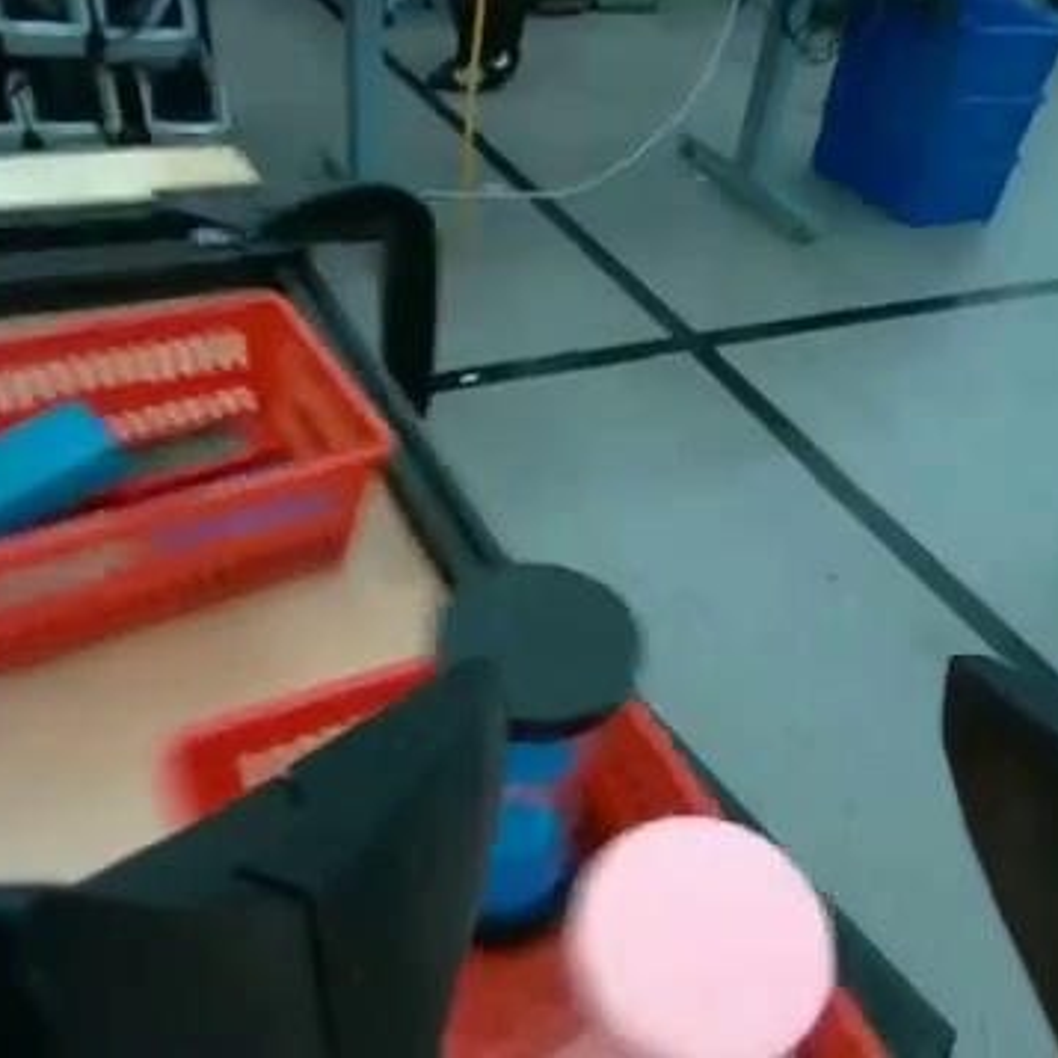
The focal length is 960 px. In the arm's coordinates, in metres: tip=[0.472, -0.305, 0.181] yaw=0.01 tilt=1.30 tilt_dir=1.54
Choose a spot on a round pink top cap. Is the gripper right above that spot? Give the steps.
Round pink top cap: at (700, 940)
Going straight down, the gripper lands at: (637, 988)
Offset right in the image ≈ 0.010 m
Offset up in the image ≈ 0.009 m
Image right, in the arm's axes = (cos(yaw), sin(yaw)) = (cos(0.01), sin(0.01)) = (1.000, 0.010)
Image up, in the arm's axes = (-sin(yaw), cos(yaw)) = (-0.010, 1.000)
Move = offset right · image right + offset up · image up = 0.010 · (1.000, 0.010) + 0.009 · (-0.010, 1.000) = (0.010, 0.009) m
New position = tip + move = (0.472, -0.305) + (0.010, 0.009) = (0.482, -0.296) m
Distance to move = √(0.010² + 0.009²) = 0.013 m
Lined up (within 0.02 m)? 0.013 < 0.02, so yes
